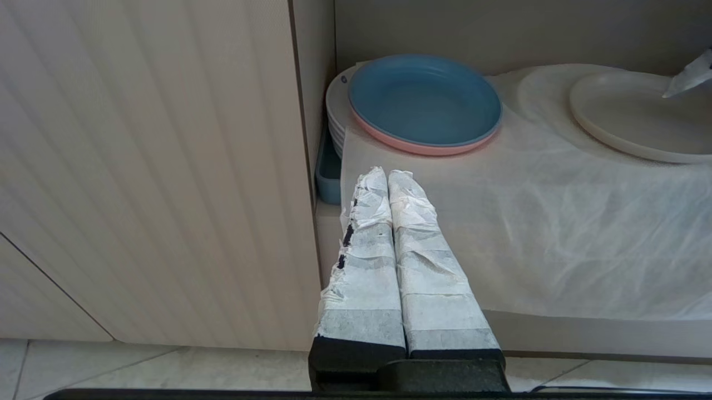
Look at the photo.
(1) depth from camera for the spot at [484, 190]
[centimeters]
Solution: 39.8
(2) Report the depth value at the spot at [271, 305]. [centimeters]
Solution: 52.9
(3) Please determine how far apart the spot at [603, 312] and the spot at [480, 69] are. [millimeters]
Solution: 433
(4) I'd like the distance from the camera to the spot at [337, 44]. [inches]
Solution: 24.8
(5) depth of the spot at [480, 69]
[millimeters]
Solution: 639
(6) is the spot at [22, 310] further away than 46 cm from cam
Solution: Yes.
